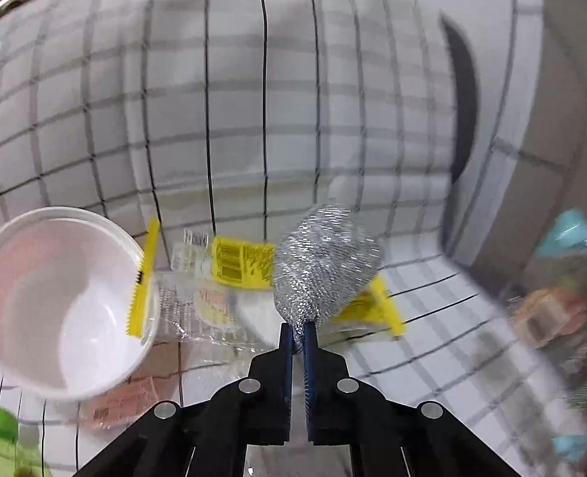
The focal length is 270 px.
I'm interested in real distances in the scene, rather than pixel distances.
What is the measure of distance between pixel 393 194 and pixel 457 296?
13.6cm

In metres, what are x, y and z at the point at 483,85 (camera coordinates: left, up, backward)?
(-0.309, 0.265, -0.316)

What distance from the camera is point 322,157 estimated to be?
235 mm

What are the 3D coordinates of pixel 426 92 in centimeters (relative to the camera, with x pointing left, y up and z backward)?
(-14.4, 16.5, -24.2)

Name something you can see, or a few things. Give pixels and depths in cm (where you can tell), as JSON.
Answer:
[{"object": "green bottle", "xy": [6, 457]}, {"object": "crumpled silver foil wrapper", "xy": [324, 264], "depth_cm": 12.0}, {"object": "orange-printed wrapper", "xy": [126, 400], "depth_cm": 14.3}, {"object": "white cup", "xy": [59, 298]}, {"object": "yellow-edged clear wrapper", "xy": [240, 259]}]

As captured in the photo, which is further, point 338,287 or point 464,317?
point 464,317

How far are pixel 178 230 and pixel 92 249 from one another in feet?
0.260

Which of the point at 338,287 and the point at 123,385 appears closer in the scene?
the point at 338,287

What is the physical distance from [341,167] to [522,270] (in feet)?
2.394

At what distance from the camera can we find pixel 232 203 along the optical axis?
0.228 meters

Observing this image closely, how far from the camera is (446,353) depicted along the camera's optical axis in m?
0.202

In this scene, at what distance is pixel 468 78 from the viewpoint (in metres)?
0.255

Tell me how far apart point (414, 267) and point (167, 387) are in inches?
11.42

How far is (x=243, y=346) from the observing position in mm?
193

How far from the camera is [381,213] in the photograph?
0.281 meters

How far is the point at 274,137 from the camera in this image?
21.4cm

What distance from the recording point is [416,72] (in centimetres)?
23.2

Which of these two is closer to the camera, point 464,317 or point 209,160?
point 209,160
